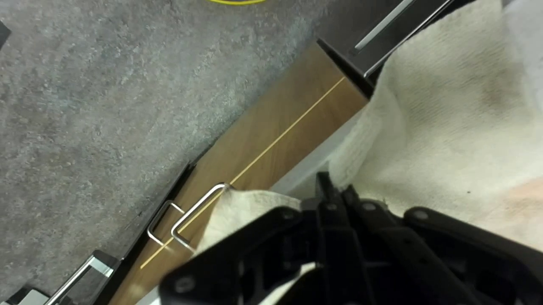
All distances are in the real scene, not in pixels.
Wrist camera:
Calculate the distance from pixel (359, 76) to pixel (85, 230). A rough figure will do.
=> about 1.54 meters
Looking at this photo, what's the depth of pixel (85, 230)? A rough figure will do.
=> about 1.43 meters
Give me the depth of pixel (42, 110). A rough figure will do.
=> about 1.20 meters
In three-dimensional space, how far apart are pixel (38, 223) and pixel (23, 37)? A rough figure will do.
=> about 0.82 meters
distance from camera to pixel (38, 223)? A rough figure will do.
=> about 1.42 meters
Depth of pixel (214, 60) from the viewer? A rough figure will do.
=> about 1.08 meters
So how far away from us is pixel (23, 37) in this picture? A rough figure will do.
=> about 1.09 meters
